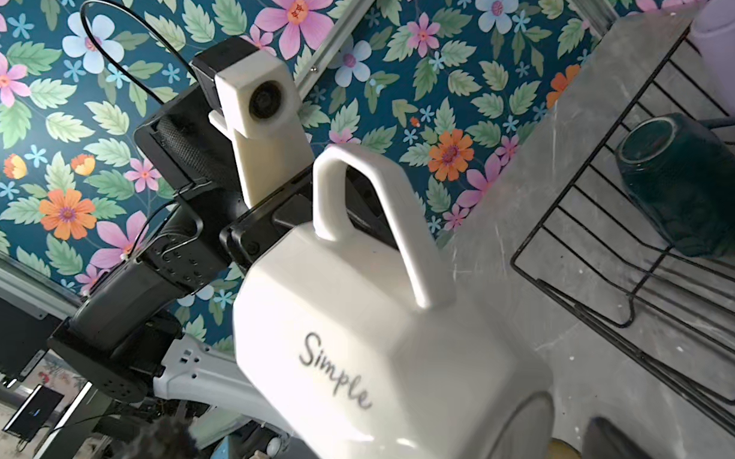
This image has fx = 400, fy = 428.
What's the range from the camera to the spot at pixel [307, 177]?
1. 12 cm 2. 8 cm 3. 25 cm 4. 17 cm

3

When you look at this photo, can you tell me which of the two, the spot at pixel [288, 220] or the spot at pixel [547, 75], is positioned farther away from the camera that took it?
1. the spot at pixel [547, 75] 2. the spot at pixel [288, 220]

1

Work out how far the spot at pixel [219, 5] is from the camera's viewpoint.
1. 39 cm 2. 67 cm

2

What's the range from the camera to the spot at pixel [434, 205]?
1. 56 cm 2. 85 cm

2

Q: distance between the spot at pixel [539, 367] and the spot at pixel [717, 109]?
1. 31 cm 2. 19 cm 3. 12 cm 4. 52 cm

4

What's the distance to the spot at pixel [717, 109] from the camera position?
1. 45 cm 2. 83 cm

1

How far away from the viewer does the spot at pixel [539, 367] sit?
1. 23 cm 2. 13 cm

2

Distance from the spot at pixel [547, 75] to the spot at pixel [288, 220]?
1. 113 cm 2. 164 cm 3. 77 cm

3

